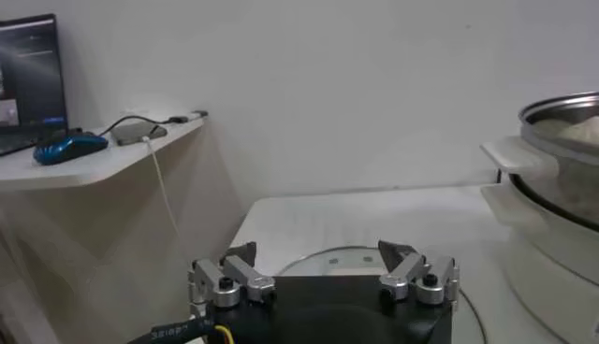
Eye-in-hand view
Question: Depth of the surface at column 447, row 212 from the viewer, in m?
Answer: Around 0.580 meters.

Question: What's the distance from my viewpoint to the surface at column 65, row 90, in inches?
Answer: Around 29.1 inches.

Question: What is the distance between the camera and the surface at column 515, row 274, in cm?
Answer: Approximately 37.1 centimeters.

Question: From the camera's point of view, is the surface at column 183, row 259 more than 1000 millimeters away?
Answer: no

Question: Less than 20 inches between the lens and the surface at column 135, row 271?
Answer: no

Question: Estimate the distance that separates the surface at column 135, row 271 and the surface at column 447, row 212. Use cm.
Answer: Best guess: 85.3 centimeters.

